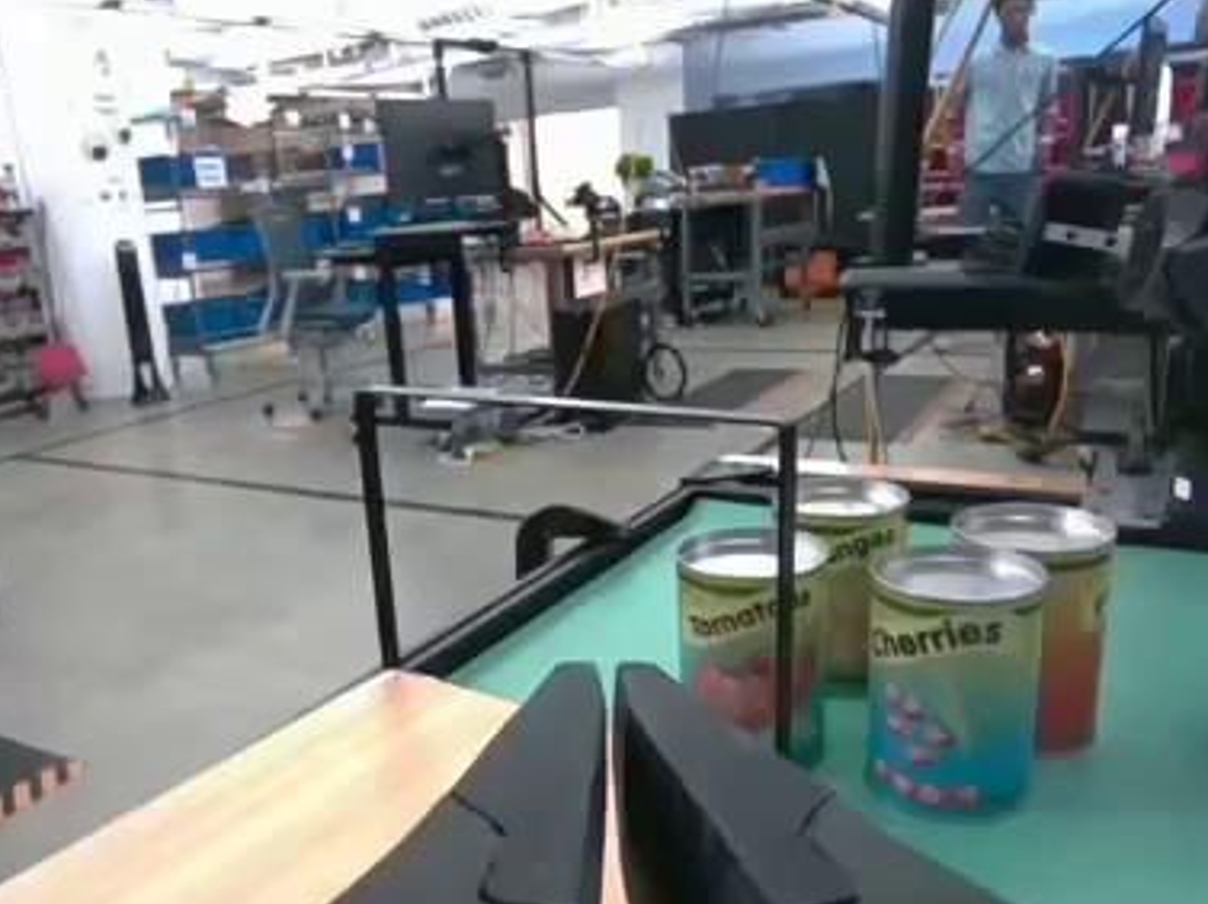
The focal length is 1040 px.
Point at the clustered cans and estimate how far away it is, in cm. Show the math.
Pixel: (953, 678)
Opposite edges: (953, 812), (958, 540)
Apparent span = √((958 − 953)² + (812 − 540)²) = 272 px
True span ≈ 11.1 cm
Depth = focal length × true span ÷ apparent span = 1040 × 11.1 ÷ 272 = 42.4 cm
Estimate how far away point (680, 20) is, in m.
5.540
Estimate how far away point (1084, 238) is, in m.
0.552
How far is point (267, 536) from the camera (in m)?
3.638
